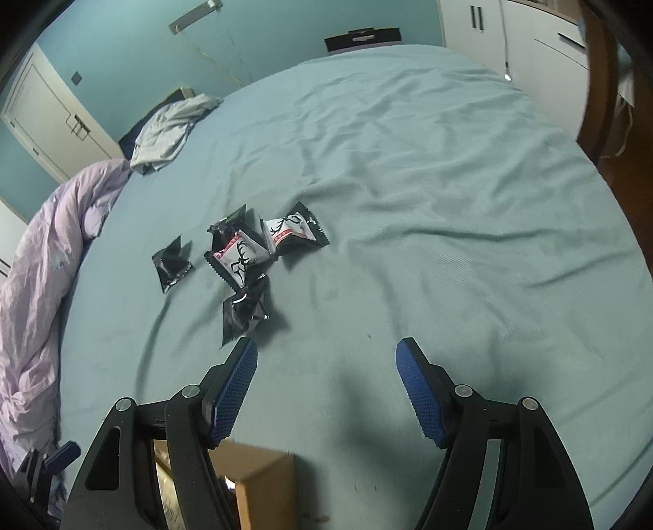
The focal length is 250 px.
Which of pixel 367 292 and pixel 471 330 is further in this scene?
pixel 367 292

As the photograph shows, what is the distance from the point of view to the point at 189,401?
2.59 inches

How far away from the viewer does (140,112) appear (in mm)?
1099

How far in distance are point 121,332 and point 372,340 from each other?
0.357 metres

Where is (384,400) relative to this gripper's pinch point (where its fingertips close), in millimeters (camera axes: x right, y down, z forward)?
(42, 56, 40)

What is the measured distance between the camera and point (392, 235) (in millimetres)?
219

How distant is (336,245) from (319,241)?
0.016m

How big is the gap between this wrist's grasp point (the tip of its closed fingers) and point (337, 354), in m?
0.070

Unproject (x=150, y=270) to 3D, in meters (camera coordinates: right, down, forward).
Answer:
(-0.263, -0.010, 0.309)

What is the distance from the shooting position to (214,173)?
363 mm

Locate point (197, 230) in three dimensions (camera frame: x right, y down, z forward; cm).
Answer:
(-17.6, -6.4, 30.8)

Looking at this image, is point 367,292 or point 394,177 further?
point 394,177

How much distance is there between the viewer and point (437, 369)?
8.4 centimetres

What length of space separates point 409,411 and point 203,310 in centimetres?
22.2

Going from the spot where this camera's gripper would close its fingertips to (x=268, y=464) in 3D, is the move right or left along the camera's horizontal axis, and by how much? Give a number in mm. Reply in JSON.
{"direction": "left", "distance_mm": 39}

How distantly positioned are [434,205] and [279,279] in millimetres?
165

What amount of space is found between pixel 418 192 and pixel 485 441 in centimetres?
22.9

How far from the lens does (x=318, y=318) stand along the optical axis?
21.1cm

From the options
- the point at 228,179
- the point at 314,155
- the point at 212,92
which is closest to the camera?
the point at 314,155

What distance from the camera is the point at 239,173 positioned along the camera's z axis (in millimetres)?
336

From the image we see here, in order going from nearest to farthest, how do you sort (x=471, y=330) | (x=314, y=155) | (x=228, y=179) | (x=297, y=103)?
(x=471, y=330)
(x=314, y=155)
(x=228, y=179)
(x=297, y=103)

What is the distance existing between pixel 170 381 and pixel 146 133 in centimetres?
79.7

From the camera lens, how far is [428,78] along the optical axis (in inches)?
13.12

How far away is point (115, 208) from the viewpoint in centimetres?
49.5

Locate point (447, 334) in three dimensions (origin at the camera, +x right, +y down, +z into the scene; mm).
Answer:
(93, 44, 174)

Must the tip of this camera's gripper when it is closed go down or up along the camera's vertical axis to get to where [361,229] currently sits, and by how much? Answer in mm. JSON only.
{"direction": "up", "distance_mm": 81}

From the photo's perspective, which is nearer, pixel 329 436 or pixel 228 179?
pixel 329 436
